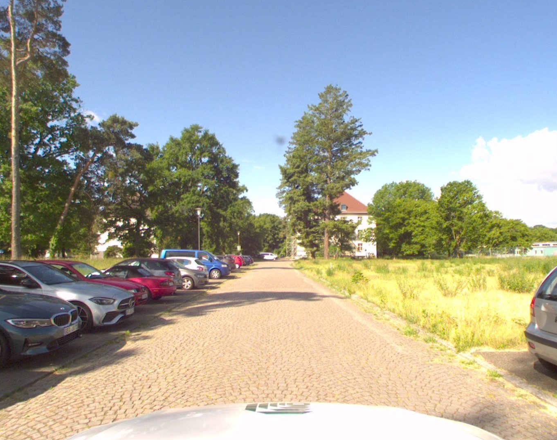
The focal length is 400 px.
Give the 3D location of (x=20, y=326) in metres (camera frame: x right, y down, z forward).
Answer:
(-3.61, 1.46, 5.37)

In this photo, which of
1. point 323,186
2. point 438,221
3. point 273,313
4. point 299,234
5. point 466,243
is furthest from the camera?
point 299,234

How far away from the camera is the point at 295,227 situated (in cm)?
6847

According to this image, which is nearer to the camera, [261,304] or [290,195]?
[261,304]

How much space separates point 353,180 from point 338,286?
47086 millimetres

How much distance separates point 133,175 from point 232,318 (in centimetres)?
5716

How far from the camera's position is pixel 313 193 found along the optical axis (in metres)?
68.5

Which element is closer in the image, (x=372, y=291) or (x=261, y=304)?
(x=261, y=304)

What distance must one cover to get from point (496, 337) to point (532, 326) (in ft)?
5.94

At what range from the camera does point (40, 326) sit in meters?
5.54

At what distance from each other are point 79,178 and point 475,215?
5166 centimetres

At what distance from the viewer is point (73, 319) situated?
240 inches

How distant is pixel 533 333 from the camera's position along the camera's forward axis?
4751 millimetres

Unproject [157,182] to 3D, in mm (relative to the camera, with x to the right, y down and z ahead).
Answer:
(-22710, -6887, 74486)

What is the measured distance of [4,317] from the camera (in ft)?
17.3

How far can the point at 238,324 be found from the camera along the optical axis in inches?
327

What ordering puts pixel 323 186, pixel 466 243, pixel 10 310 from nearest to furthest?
pixel 10 310
pixel 466 243
pixel 323 186

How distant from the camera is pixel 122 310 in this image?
8.46 metres

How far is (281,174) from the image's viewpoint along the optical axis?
7437cm

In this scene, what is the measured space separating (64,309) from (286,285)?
44.6 feet

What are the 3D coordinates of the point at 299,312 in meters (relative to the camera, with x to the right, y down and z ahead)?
(0.52, 2.35, 10.00)

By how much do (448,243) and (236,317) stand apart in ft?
171

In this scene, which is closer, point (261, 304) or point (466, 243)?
point (261, 304)
